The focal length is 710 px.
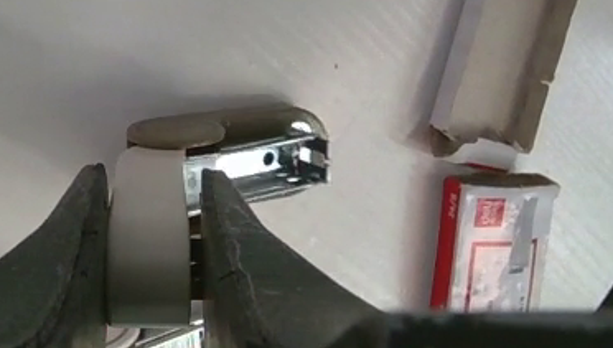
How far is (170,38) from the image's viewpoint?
193 millimetres

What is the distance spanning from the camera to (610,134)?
292 mm

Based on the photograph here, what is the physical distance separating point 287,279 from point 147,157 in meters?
0.070

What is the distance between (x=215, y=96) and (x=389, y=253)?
0.285ft

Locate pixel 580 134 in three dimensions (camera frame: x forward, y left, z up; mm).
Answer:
(284, -98, 16)

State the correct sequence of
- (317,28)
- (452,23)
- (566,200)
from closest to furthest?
(317,28) → (452,23) → (566,200)

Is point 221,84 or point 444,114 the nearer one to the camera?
point 221,84

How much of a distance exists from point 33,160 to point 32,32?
0.114 ft

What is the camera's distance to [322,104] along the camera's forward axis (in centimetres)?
22.4

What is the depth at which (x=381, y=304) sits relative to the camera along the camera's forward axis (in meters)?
0.258

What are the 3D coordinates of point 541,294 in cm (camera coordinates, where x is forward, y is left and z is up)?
(29.7, -8.6, -4.4)

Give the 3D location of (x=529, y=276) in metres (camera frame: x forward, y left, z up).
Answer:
(0.265, -0.074, -0.034)

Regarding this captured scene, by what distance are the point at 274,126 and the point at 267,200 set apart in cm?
2.9

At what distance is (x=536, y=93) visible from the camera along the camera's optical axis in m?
0.258

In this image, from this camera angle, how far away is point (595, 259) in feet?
1.005

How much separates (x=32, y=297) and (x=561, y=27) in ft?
0.716

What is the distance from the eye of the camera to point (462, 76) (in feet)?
0.792

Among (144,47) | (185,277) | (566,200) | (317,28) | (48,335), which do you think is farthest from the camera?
(566,200)

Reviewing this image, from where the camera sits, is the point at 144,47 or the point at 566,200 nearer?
the point at 144,47

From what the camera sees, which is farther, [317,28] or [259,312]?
[317,28]

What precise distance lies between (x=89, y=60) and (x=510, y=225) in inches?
5.91

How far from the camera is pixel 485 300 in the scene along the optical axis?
0.851 feet

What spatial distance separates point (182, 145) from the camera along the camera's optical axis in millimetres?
188
